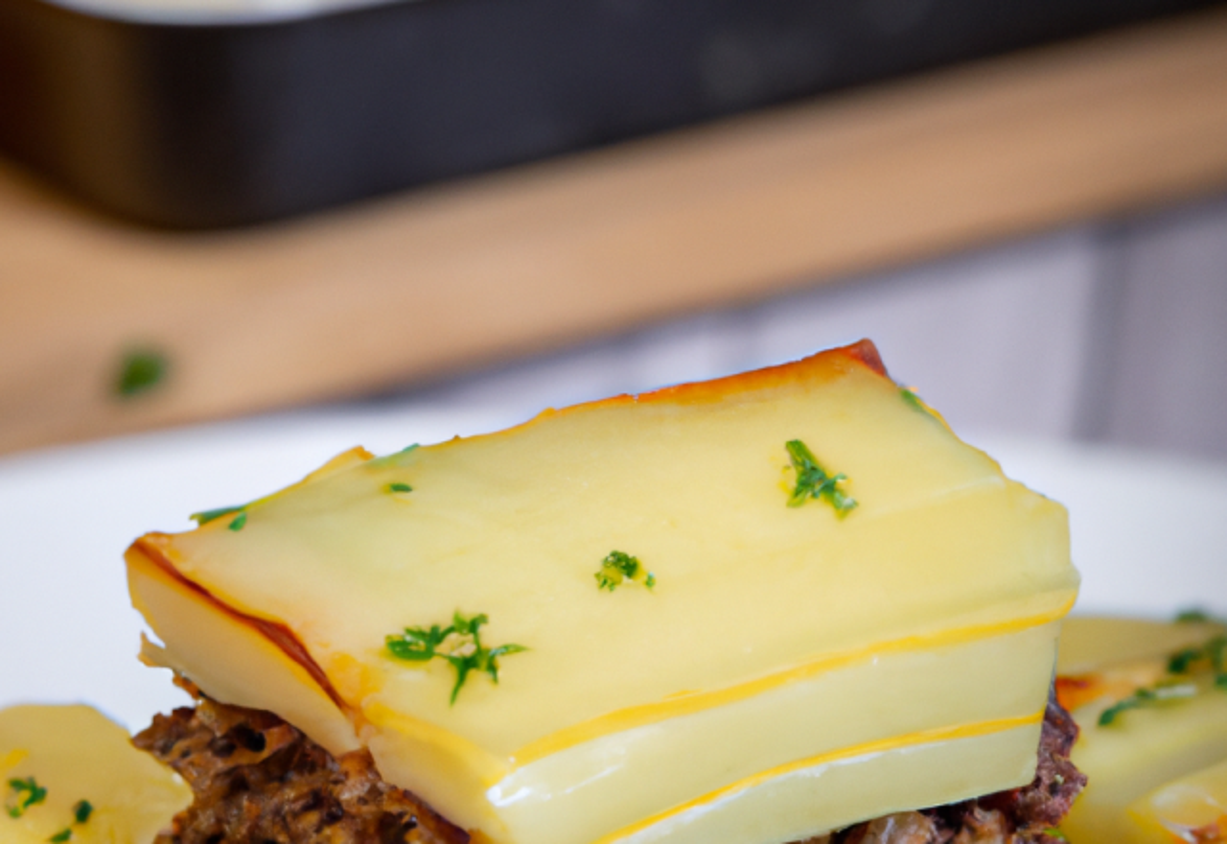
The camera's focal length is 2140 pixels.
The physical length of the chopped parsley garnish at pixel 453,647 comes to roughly 1.2 cm.
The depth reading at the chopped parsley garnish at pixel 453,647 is 18.2 cm.
